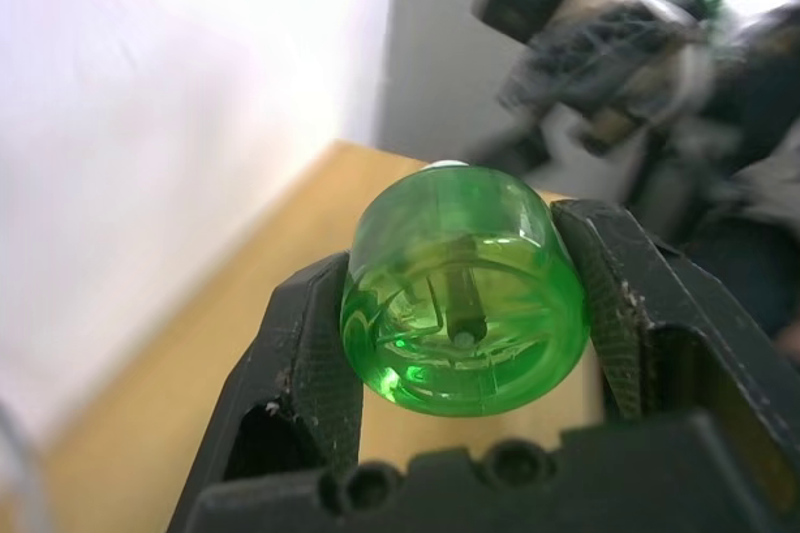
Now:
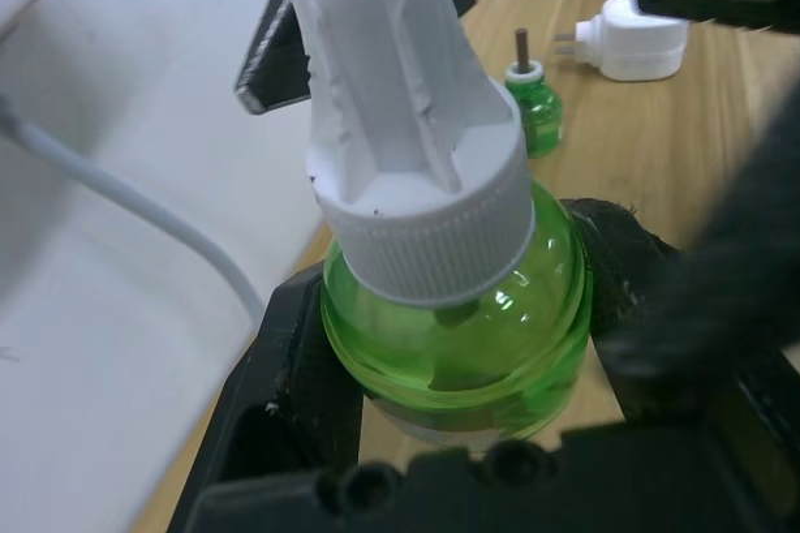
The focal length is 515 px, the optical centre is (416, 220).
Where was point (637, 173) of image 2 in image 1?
hidden
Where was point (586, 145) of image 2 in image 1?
hidden
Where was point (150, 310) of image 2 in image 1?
out of view
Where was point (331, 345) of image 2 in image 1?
on the gripper
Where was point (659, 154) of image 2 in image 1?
hidden
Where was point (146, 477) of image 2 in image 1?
out of view
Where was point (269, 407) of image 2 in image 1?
on the gripper
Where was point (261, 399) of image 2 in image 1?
on the gripper
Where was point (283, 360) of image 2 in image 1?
on the gripper
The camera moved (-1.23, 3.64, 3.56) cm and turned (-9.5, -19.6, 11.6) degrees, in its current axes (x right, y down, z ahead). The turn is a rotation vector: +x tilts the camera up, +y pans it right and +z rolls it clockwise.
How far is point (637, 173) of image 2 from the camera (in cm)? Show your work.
Same point in image 1: hidden, so can't triangulate
Depth ≈ 29.8 cm
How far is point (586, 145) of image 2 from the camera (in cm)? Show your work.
Same point in image 1: hidden, so can't triangulate
Depth ≈ 31.4 cm
